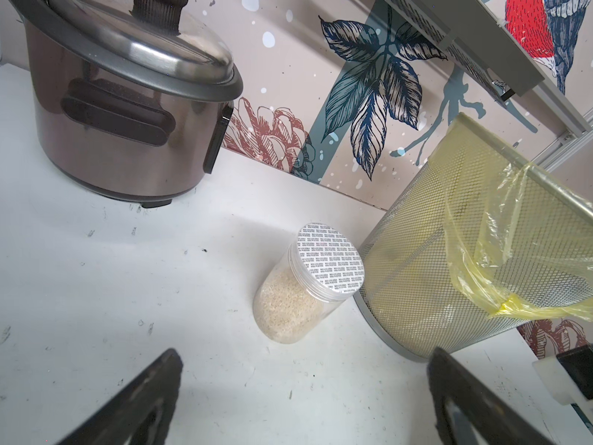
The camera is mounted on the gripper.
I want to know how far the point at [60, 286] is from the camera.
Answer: Approximately 9.4 inches.
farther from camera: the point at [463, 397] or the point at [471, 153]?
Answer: The point at [471, 153] is more distant.
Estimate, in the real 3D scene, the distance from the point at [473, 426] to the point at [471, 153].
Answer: I get 10.8 inches.
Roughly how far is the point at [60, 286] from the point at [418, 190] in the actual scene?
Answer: 16.2 inches
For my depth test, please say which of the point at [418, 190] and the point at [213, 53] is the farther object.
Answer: The point at [418, 190] sits farther back.
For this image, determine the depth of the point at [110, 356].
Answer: I'd estimate 8.8 inches.
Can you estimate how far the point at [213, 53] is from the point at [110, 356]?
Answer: Roughly 11.8 inches.
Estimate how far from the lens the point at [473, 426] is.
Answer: 2.8 inches from the camera.
